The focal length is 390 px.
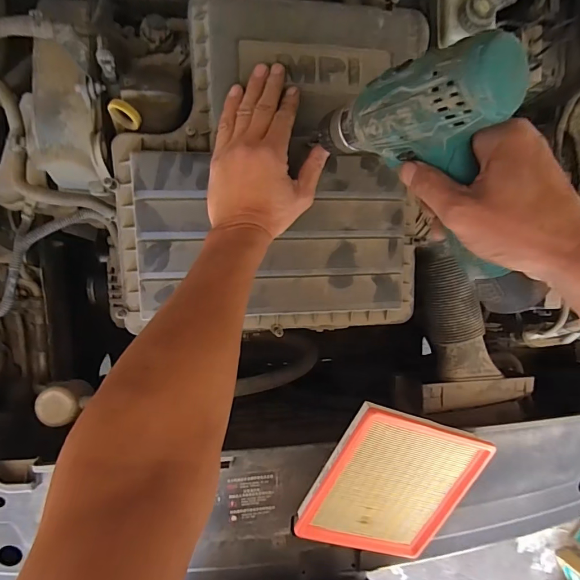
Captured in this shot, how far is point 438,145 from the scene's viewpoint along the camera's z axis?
0.922 ft

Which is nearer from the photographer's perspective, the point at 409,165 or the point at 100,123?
the point at 409,165

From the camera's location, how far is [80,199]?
44.6 cm

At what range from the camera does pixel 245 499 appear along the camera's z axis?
508mm

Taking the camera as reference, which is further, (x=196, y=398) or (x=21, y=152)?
(x=21, y=152)

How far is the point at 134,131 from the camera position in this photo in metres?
0.43

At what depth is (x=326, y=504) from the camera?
1.598 ft

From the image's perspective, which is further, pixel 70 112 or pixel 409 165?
pixel 70 112

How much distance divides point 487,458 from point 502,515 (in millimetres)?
183

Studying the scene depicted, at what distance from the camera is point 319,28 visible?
42.2 centimetres

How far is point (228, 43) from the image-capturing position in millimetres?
407

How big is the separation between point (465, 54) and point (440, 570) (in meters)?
1.66

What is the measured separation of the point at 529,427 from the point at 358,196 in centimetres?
41.8

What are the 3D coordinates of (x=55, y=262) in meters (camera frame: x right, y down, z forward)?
(-0.427, -0.050, 0.715)

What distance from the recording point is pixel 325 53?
1.398 ft

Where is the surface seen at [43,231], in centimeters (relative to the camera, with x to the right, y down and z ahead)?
(-30.5, -7.2, 48.8)

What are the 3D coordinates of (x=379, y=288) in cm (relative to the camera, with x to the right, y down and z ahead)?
(10.8, -0.2, 47.5)

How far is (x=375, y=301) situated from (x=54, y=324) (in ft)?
1.90

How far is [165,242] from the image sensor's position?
0.42 metres

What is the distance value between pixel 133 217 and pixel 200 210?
7.5 cm

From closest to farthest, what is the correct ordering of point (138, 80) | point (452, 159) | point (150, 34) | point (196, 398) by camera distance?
1. point (196, 398)
2. point (452, 159)
3. point (138, 80)
4. point (150, 34)

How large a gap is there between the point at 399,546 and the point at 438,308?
338 millimetres

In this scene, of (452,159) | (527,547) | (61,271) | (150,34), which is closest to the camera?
(452,159)
